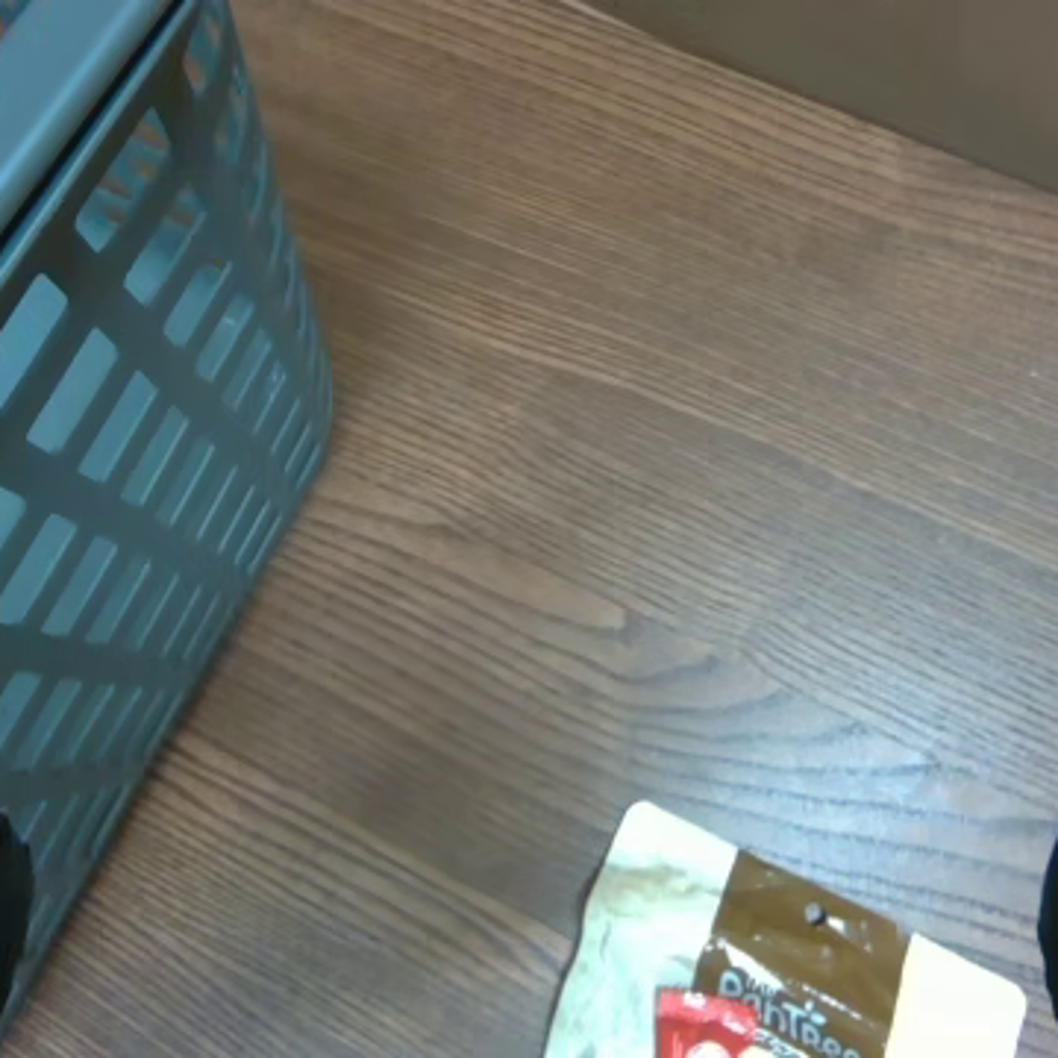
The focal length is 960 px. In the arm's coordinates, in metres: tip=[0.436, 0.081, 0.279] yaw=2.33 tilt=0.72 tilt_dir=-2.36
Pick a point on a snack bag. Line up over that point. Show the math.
Snack bag: pixel (706, 924)
Spot straight below the gripper: (536, 813)
Error right in the picture ≈ 0.063 m
Error up in the picture ≈ -0.039 m
Picture right, in the arm's axes = (cos(yaw), sin(yaw)) = (cos(2.33), sin(2.33)) = (-0.688, 0.725)
Picture up, in the arm's axes = (-sin(yaw), cos(yaw)) = (-0.725, -0.688)
Move = error right × picture right + error up × picture up = 0.063 × (-0.688, 0.725) + (-0.039) × (-0.725, -0.688) = (-0.015, 0.073) m
Goal = tip + move = (0.436, 0.081) + (-0.015, 0.073) = (0.421, 0.154) m
Length of the move = √((-0.015)² + 0.073²) = 0.075 m
Lined up to begin with (within 0.02 m)? 0.075 ≥ 0.02, so no
